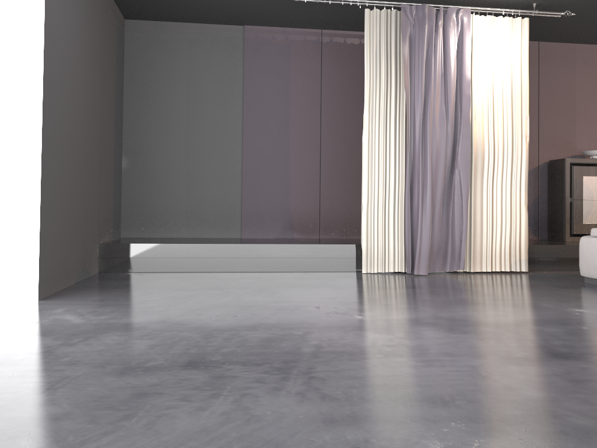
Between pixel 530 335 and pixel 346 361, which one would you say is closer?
pixel 346 361

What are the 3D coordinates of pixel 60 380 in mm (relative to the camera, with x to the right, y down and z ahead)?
(-925, 707, 2006)

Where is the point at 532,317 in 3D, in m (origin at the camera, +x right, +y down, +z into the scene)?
(1.50, 0.76, 3.31)

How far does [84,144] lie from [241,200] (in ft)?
7.30

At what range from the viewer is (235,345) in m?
2.56

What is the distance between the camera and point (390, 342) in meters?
2.64

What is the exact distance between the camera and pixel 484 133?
5709 millimetres

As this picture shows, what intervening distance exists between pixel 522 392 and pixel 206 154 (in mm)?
5130

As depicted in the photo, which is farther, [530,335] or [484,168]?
[484,168]

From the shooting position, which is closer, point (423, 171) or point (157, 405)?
point (157, 405)

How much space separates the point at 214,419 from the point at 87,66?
13.4 feet

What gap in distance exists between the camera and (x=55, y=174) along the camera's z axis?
4012 millimetres

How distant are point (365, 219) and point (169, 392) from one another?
12.6ft

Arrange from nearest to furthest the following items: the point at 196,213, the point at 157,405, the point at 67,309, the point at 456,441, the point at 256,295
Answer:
the point at 456,441 → the point at 157,405 → the point at 67,309 → the point at 256,295 → the point at 196,213

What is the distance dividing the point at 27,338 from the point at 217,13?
4587mm

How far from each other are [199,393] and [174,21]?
5.54 metres

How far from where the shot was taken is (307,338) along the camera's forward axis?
2716mm

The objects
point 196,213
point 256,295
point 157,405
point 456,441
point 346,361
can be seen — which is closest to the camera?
point 456,441

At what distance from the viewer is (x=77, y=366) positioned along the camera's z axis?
7.17 ft

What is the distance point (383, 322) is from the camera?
10.2 feet

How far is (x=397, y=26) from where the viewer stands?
5.61 meters

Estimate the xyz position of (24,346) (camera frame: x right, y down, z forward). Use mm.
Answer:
(-1325, 713, 2493)

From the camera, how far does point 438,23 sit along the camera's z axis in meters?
5.48
